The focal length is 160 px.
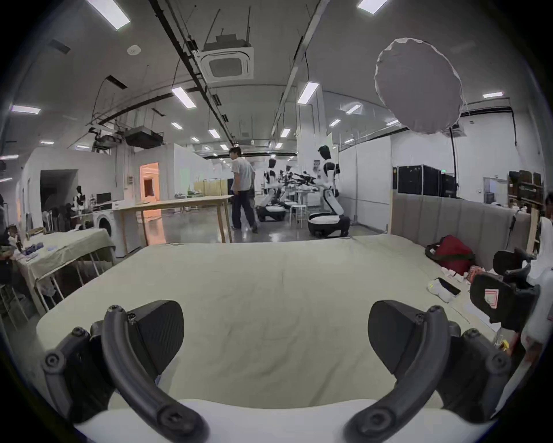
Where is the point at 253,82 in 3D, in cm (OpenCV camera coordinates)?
(-86.5, -514.4, 458.3)

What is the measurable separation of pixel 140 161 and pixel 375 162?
844.3cm

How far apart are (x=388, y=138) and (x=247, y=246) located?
2838 millimetres

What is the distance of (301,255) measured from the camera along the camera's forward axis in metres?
0.885

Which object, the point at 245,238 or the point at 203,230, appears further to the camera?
the point at 203,230

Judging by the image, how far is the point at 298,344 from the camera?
1.057ft

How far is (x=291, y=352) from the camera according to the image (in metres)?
0.302

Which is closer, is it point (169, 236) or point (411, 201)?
point (411, 201)

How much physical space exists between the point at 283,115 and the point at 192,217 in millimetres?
5664

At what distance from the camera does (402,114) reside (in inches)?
36.34

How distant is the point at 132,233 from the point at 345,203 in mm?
4371

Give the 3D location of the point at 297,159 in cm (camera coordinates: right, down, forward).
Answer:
(81.7, -240.4, 599.5)

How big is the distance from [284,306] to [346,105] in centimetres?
818.2

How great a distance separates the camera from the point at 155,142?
5.010 m

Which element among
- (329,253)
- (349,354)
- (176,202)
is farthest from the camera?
(176,202)

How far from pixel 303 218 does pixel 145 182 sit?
6990 mm

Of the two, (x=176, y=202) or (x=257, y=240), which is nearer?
(x=176, y=202)

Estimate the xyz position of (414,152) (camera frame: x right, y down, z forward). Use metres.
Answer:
(5.925, -2.985, 4.998)

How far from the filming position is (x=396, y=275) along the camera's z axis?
1.877 ft

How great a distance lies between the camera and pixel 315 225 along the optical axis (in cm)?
256.4

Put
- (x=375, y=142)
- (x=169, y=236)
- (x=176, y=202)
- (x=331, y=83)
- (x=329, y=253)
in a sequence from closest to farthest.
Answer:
(x=329, y=253) → (x=176, y=202) → (x=375, y=142) → (x=169, y=236) → (x=331, y=83)

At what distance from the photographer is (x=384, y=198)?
8.095ft

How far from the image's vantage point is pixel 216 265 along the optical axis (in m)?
0.768
